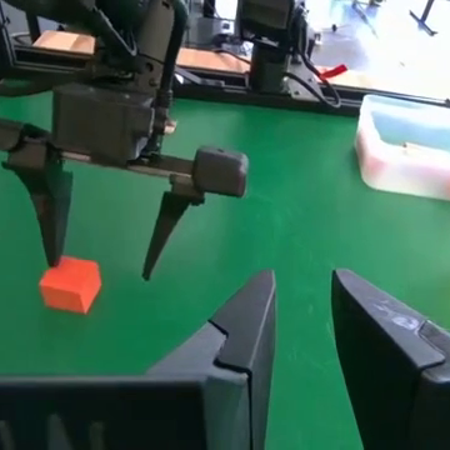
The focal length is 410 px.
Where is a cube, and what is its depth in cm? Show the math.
Position in the image: (70, 284)
Opposite edges: (66, 311), (74, 258)
Apparent size = √((74 − 66)² + (311 − 258)²) = 54 px
Real size ≈ 4.0 cm
Depth = focal length × real size ÷ apparent size = 410 × 4.0 ÷ 54 = 30.4 cm
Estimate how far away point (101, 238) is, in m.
0.36
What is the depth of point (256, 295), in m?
0.09
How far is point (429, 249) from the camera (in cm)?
43.3
